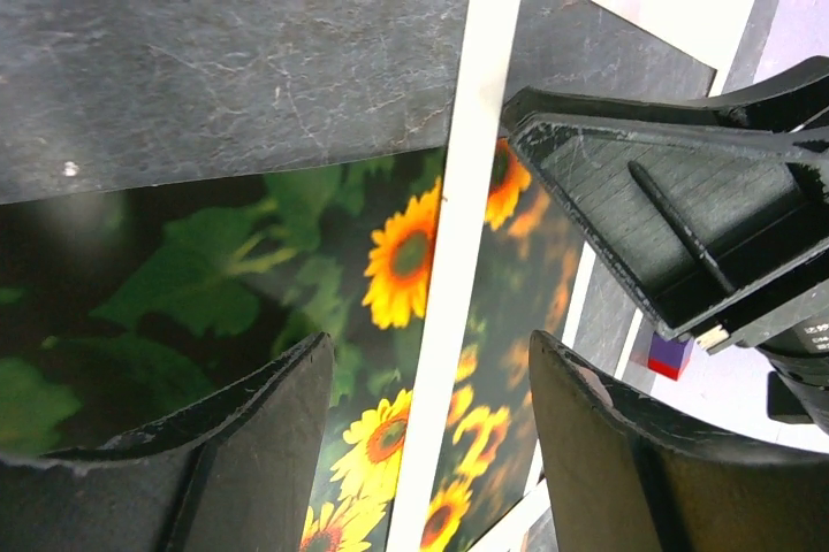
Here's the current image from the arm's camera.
The mat strip @ (461, 230), left of the hand or right of it? Answer in JSON. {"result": "right"}
how far in front of the tool tip is the mat strip @ (461, 230), along the approach
[millimeters] Answer in JSON. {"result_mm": 50}
